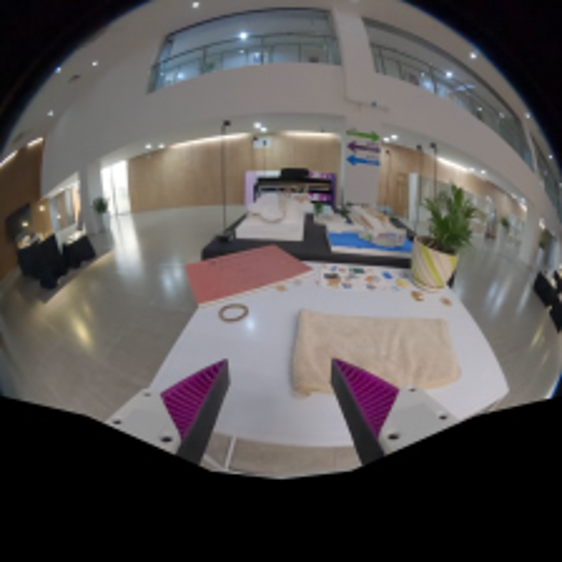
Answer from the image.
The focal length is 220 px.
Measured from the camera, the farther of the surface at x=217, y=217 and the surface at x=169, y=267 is the surface at x=217, y=217.
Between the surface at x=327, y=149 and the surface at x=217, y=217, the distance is 3.2 m.
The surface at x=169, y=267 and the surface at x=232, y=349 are 2.5 m apart.
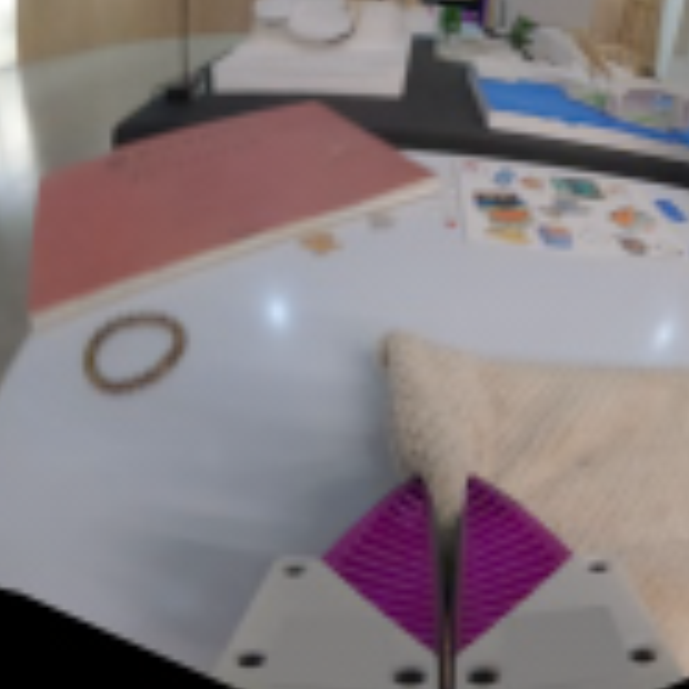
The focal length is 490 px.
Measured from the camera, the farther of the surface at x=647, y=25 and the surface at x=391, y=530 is the surface at x=647, y=25.
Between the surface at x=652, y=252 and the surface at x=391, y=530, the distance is 0.4 m.
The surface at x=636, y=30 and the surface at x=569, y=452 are 6.0 m apart.
